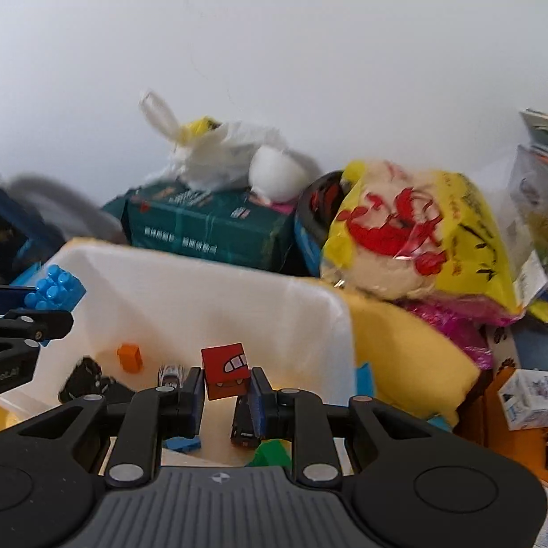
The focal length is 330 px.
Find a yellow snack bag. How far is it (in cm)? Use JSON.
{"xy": [416, 231], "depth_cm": 30.8}
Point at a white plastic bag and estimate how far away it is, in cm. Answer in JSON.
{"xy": [221, 151], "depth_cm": 48.4}
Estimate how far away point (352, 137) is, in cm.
48.0
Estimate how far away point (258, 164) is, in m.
0.480
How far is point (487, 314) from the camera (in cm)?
29.7
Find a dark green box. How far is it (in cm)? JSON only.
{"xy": [212, 227], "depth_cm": 47.7}
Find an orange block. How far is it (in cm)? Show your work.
Position in the image: (130, 358)
Opposite edges: (124, 343), (135, 374)
Apparent size = sqrt((135 - 124)^2 + (374 - 343)^2) = 33 px
True size: about 3.7 cm
Distance from the camera = focal length * true size / apparent size = 330 * 3.7 / 33 = 37.0 cm
